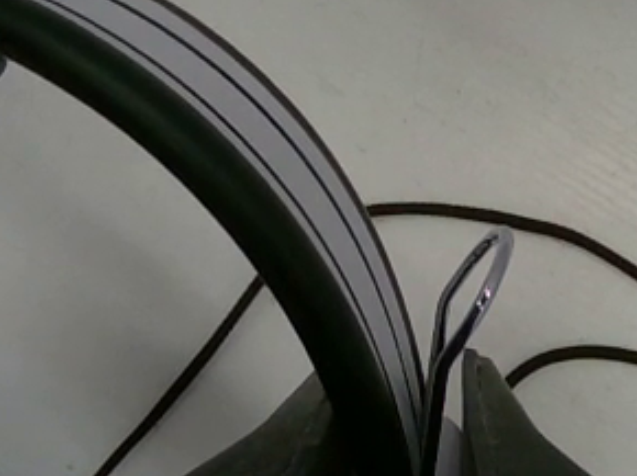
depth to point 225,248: 32.5cm
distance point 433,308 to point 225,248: 8.0cm
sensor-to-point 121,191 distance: 33.7cm
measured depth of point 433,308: 30.3cm
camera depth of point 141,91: 9.8cm
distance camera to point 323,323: 10.4cm
